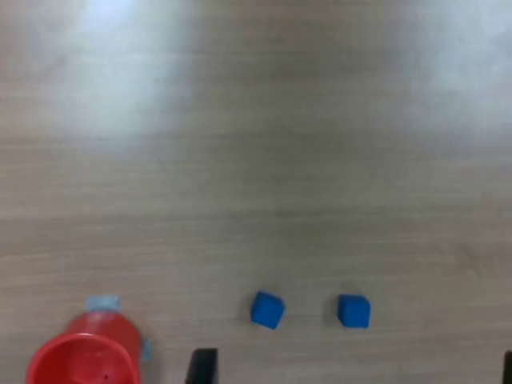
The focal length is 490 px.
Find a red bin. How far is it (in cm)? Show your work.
Position in the image: (82, 361)
Opposite edges: (42, 346), (141, 346)
Span in pixels = 141 - 42 = 99 px
Real span ~ 9.0 cm
Depth = focal length * real span / span in pixels = 490 * 9.0 / 99 = 44.5 cm
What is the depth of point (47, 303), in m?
0.48
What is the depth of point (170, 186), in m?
0.48
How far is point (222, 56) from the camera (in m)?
0.47
